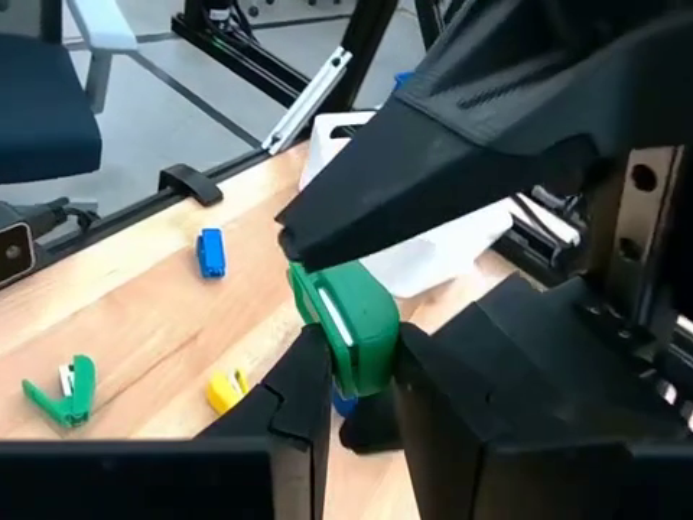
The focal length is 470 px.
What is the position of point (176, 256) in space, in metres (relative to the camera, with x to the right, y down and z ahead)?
(-0.142, -0.003, 0.381)

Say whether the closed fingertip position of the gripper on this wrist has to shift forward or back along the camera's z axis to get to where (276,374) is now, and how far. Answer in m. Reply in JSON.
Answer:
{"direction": "back", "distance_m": 0.032}

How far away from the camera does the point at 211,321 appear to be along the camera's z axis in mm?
351

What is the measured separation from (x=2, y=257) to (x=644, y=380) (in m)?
0.34

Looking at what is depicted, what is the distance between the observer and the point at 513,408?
0.07 meters

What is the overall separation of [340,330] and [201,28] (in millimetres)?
669

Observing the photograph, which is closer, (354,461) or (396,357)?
(396,357)

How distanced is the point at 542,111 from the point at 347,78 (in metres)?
0.53

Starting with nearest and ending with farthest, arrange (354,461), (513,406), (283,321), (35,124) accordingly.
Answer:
(513,406) → (354,461) → (283,321) → (35,124)

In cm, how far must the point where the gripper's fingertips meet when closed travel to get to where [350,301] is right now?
1.3

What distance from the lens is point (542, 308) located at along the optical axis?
0.14 meters

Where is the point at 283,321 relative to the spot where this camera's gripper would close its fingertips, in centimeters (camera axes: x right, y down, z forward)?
(-5.5, 3.1, 26.9)

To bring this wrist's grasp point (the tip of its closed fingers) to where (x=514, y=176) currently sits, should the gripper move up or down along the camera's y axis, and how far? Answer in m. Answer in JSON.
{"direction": "up", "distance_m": 0.032}

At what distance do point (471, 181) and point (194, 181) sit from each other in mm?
409

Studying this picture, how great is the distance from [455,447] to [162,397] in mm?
272

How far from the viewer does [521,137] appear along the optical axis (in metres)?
0.07

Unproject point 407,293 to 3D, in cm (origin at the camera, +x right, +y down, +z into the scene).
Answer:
(5.8, 3.3, 45.3)

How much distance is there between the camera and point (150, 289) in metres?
0.35

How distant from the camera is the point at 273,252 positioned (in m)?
0.43

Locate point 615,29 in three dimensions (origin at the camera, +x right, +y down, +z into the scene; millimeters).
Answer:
(39, -34, 71)

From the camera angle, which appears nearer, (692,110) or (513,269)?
(692,110)

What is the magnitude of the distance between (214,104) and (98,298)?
203.3 cm

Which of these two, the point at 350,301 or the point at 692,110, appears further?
the point at 350,301

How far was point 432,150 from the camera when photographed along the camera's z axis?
74 mm

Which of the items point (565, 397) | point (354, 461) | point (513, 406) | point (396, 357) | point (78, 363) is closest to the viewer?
point (513, 406)

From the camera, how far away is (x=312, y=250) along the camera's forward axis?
7.7 centimetres

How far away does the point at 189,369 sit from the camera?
1.039 feet
